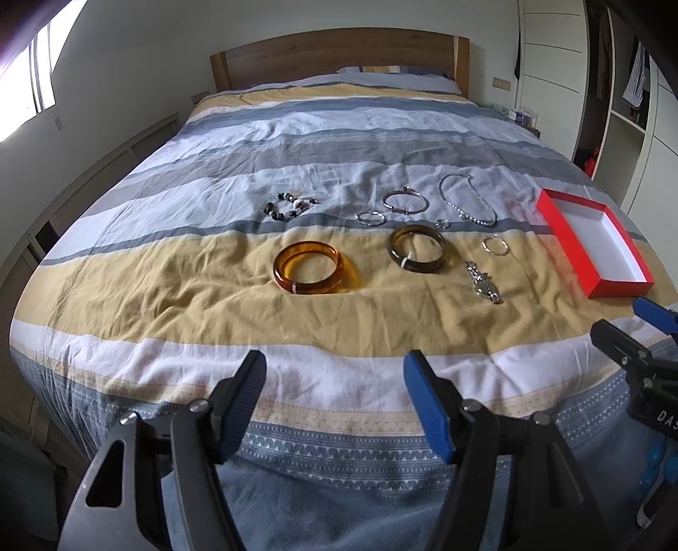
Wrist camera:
From where the picture was taken, point 134,239 is about 0.363 m away.
The real-world distance between point 318,79 and point 526,390 is approximately 1.705 m.
Looking through the camera, point 292,112 is about 0.898 m away.
The distance from the camera to point 308,76 is 1.374 m.
